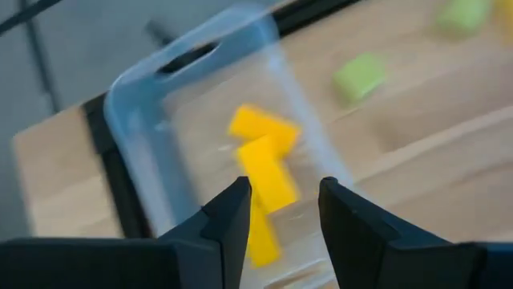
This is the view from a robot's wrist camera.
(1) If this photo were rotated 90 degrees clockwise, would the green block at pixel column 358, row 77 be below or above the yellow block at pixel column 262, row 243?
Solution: below
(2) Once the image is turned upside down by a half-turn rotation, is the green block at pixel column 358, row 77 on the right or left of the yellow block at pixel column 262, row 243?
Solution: left
